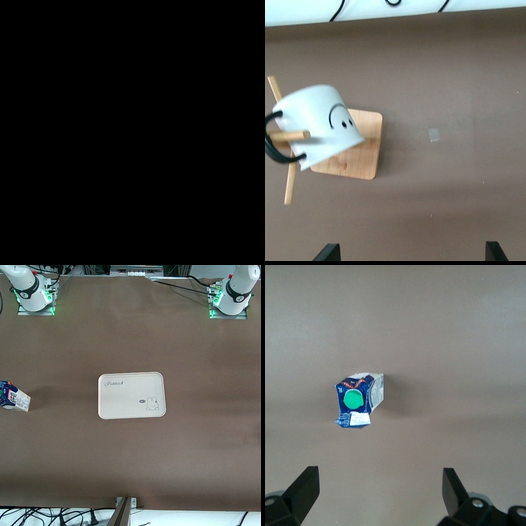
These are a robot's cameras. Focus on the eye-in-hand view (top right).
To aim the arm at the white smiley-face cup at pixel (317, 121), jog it 12.9 cm to the left and 9.1 cm up.
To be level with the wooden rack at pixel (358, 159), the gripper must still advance 41.4 cm.
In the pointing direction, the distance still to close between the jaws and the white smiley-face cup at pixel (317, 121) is 14.9 cm.
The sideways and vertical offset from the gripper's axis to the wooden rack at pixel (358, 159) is 15.8 cm to the left and 1.5 cm up.
